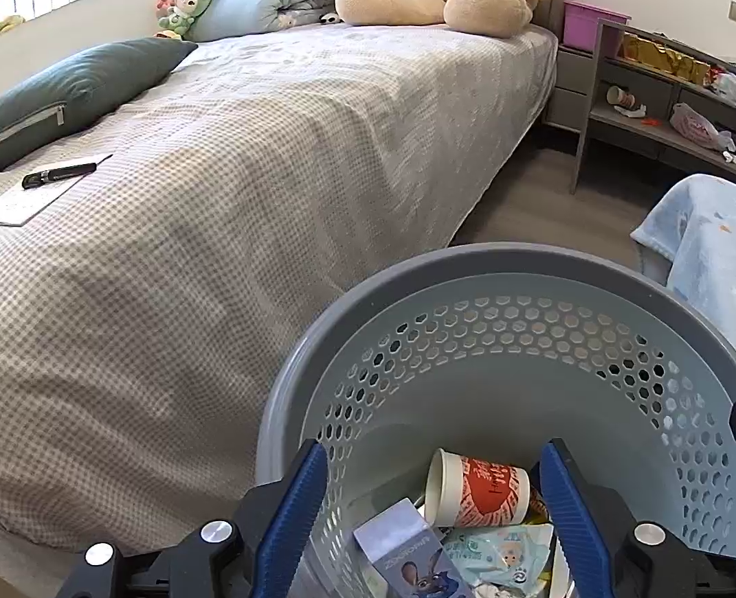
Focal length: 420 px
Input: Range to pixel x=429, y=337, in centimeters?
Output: Maybe 28.0 cm.
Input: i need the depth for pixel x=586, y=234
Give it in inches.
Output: I'd estimate 42.4 in.
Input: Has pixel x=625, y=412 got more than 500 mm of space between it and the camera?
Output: nope
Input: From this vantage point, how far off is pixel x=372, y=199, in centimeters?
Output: I'd estimate 55.0 cm.
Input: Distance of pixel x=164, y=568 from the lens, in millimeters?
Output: 68 mm from the camera.
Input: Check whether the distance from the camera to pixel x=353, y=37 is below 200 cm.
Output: yep
